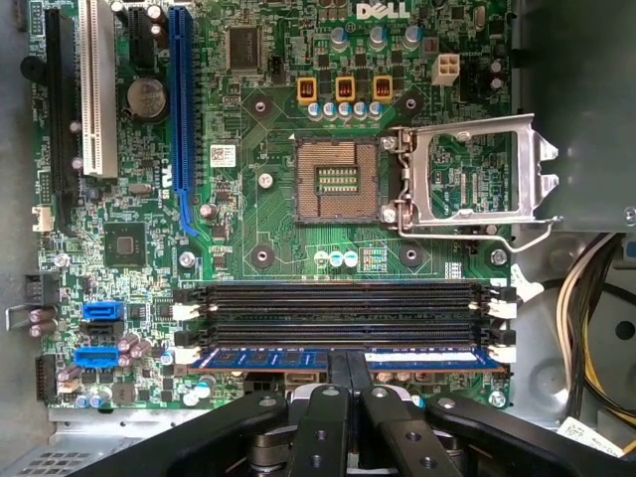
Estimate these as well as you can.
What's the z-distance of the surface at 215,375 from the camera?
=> The depth at the surface at 215,375 is 0.205m.
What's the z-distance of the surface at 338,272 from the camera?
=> The depth at the surface at 338,272 is 0.200m.
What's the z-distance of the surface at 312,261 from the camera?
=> The depth at the surface at 312,261 is 0.200m.
